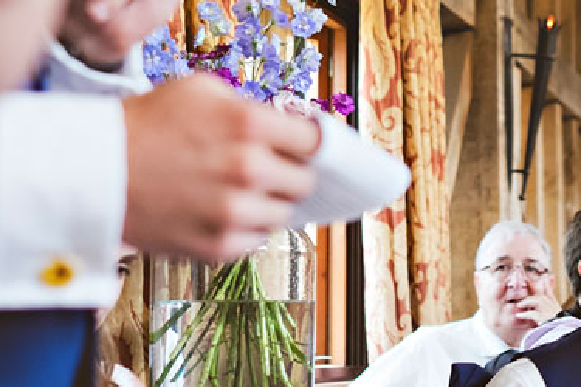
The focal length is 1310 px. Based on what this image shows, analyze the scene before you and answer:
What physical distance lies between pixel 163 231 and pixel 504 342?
10.8 feet

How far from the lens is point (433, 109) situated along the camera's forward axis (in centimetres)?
468

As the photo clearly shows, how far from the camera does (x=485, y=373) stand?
7.10 feet

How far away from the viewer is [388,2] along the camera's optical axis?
430 cm

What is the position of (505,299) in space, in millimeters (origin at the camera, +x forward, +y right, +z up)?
(3781, 620, -305)

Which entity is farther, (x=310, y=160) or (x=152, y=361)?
(x=152, y=361)

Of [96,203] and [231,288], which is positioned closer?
[96,203]

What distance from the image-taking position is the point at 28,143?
0.52 metres

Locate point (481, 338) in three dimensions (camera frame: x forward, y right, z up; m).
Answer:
(3.73, 0.54, -0.41)

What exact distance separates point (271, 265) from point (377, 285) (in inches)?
83.2

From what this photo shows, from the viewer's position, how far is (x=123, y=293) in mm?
2439

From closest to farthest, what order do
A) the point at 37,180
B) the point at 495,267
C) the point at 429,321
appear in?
the point at 37,180 < the point at 495,267 < the point at 429,321

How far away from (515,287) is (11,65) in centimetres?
352

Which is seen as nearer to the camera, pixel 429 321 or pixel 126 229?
pixel 126 229

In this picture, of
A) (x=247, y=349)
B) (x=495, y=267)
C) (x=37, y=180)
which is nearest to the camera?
(x=37, y=180)

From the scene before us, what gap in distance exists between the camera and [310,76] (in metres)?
2.12

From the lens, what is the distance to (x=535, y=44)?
6.71 metres

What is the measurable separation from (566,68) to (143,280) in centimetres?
513

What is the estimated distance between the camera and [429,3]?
4.65 metres

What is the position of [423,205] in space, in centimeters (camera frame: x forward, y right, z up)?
(452, 46, -4)

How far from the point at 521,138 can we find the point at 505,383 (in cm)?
475

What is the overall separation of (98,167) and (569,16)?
24.7 ft

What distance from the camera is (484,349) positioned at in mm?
3707
